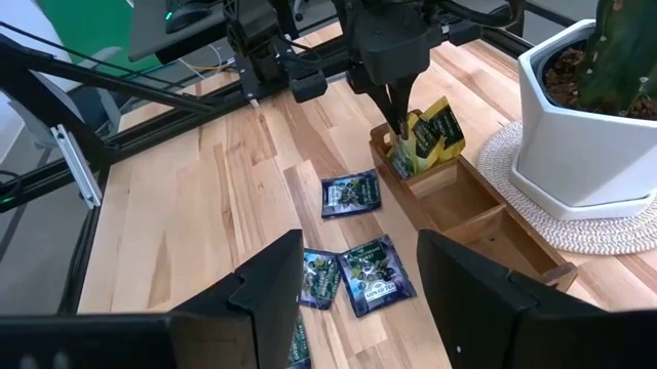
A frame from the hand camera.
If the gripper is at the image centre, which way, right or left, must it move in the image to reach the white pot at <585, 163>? right
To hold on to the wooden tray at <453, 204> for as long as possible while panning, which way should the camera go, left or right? right
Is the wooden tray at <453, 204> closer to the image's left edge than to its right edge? no
